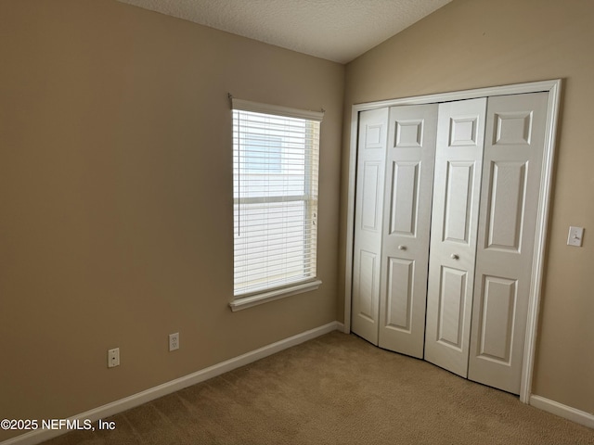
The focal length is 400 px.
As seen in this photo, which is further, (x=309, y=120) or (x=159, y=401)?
(x=309, y=120)

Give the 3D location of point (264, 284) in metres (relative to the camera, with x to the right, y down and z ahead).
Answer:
(-0.24, 0.47, 3.05)

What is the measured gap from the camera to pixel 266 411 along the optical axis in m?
2.42

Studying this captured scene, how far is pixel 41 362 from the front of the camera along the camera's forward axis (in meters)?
2.06

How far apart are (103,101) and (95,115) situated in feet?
0.29

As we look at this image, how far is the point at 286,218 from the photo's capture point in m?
3.11

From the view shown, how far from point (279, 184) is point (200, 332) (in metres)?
1.19

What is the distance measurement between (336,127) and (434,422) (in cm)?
228

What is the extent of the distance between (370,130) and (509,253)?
138 centimetres

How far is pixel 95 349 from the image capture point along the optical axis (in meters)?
2.24

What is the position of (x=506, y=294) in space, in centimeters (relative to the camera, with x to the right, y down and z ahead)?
(137, 47, 261)

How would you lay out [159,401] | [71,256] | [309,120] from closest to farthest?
[71,256] → [159,401] → [309,120]

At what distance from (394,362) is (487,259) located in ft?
3.48

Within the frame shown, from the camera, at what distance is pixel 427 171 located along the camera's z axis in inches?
115

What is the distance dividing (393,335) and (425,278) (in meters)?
0.56

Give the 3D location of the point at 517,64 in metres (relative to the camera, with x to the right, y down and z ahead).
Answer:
(1.35, -0.97, 2.44)

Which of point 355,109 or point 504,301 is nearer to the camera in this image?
point 504,301

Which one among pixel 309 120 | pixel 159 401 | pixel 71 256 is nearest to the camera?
pixel 71 256

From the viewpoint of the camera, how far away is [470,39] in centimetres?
263

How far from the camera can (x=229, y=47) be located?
261 cm

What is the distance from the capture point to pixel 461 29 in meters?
2.66

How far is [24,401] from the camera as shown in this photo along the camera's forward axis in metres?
2.03
